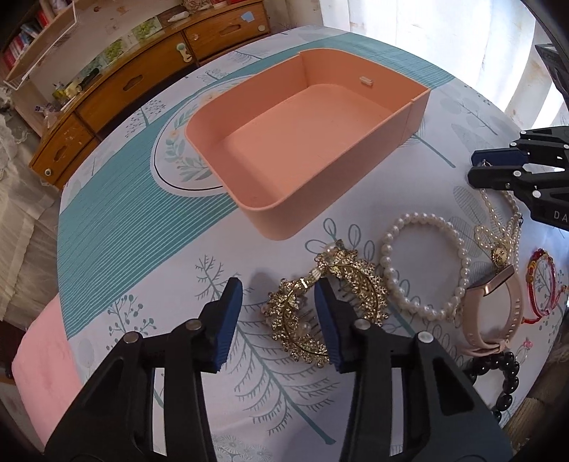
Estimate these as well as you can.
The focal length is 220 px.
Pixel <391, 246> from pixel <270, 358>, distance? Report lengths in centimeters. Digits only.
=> 10.5
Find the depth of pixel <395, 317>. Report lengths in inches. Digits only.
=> 4.4
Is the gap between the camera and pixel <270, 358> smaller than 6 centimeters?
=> nope
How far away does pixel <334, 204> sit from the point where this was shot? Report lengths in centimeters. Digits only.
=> 15.2
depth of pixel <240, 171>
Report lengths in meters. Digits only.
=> 0.179
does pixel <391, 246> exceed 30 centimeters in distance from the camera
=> nope
